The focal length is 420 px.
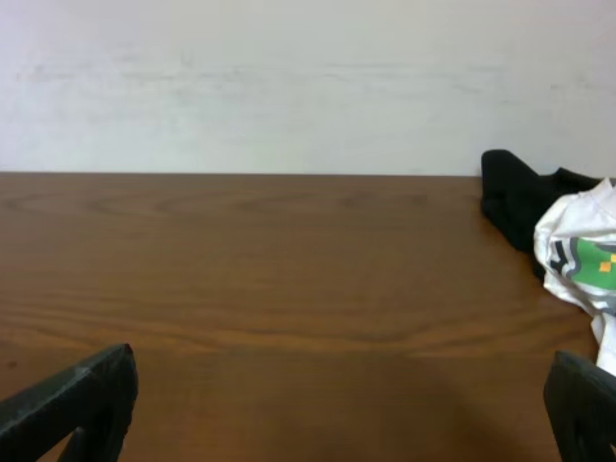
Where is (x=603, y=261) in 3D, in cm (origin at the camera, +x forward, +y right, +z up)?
(31.8, 24.1, -2.5)

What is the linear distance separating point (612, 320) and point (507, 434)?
13.7 cm

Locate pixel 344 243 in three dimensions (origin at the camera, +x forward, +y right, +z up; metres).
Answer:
(0.458, 0.041, -0.013)

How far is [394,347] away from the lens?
0.32 m

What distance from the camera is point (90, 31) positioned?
55.8cm

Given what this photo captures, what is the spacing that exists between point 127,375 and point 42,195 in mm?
600

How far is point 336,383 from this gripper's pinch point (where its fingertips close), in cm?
21.8

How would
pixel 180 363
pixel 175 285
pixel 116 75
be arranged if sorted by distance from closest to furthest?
1. pixel 180 363
2. pixel 175 285
3. pixel 116 75

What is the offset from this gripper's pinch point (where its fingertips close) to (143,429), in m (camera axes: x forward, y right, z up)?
(0.183, -0.114, -0.094)

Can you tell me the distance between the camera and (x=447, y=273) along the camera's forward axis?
40.1 cm

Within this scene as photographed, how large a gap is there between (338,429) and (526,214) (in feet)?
1.03

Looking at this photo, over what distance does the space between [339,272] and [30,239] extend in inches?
14.11

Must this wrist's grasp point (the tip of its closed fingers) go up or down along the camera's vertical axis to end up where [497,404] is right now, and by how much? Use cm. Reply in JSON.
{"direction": "down", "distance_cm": 8.5}

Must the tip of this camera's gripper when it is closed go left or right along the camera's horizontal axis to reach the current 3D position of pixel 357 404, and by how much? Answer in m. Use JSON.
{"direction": "right", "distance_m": 0.027}

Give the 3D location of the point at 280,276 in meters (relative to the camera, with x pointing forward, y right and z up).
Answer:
(0.413, -0.026, -0.045)

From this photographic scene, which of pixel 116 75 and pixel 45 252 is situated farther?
pixel 116 75

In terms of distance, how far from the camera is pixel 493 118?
21.80 inches

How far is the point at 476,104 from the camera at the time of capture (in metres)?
0.55

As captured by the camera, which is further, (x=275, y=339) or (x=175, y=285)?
(x=175, y=285)

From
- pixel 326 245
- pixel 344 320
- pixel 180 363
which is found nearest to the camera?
pixel 180 363

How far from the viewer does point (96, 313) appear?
37.9 centimetres

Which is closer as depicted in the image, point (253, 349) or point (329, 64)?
point (253, 349)

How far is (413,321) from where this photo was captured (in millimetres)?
349

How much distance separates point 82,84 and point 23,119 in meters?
0.12

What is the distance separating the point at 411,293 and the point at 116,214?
378 millimetres

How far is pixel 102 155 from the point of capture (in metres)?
0.65

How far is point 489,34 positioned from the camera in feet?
1.65
